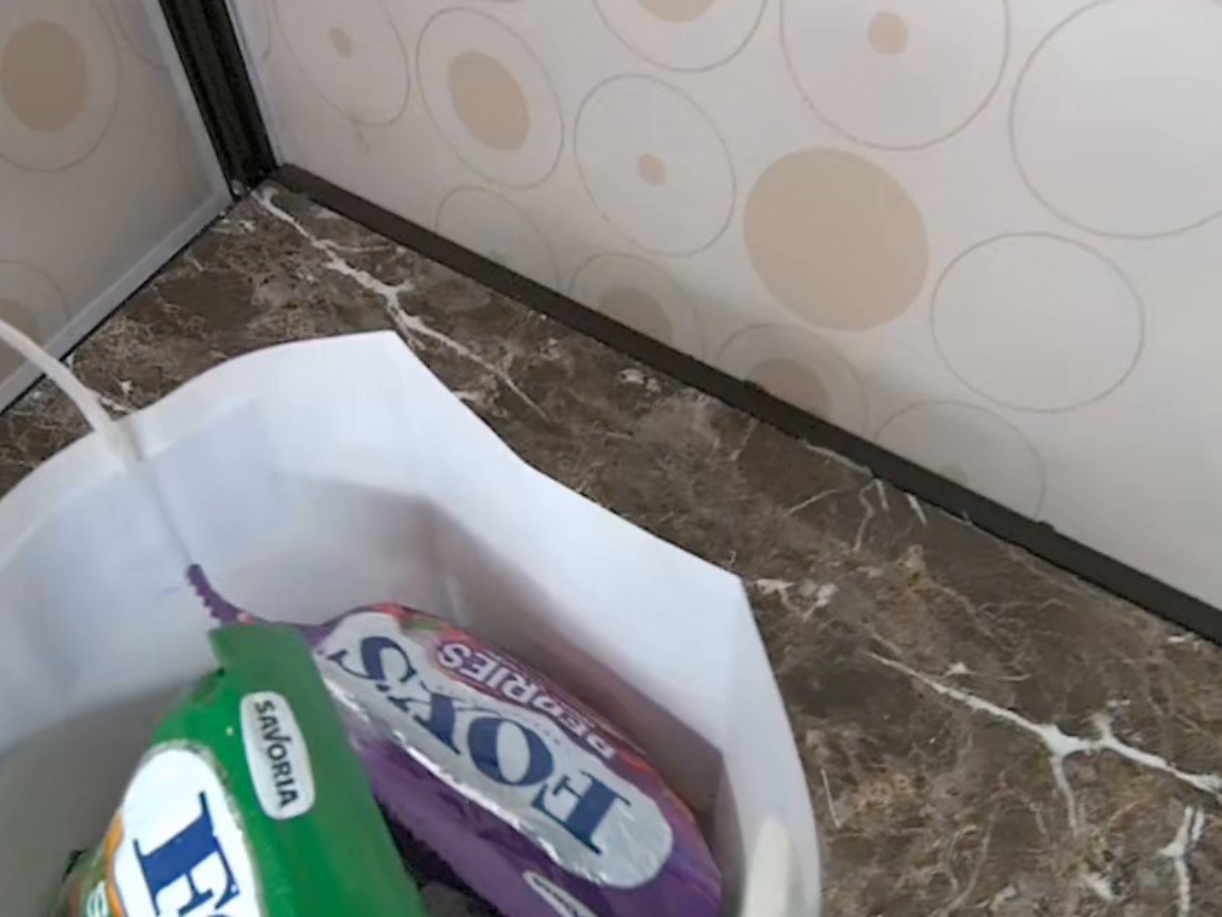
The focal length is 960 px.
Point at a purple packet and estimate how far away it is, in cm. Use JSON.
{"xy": [531, 797], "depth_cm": 20.0}
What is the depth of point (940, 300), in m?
0.51
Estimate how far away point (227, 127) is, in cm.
67.6
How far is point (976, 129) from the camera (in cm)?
43.7
